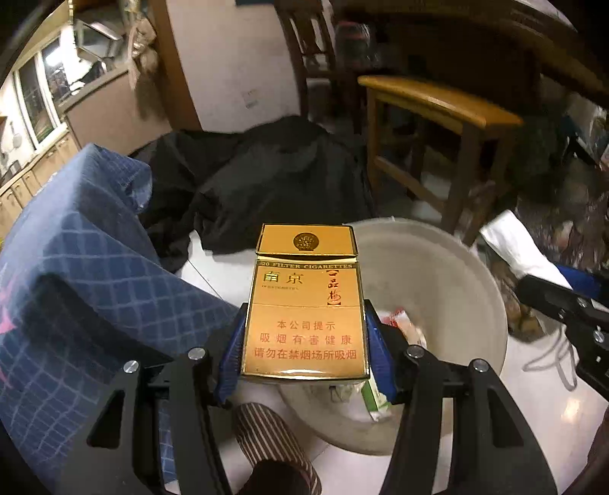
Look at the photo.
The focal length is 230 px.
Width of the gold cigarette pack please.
roughly 5.5 cm

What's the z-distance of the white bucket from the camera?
roughly 30.4 cm

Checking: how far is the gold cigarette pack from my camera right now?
roughly 10.2 cm

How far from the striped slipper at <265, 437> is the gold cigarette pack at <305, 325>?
roughly 43.1 cm

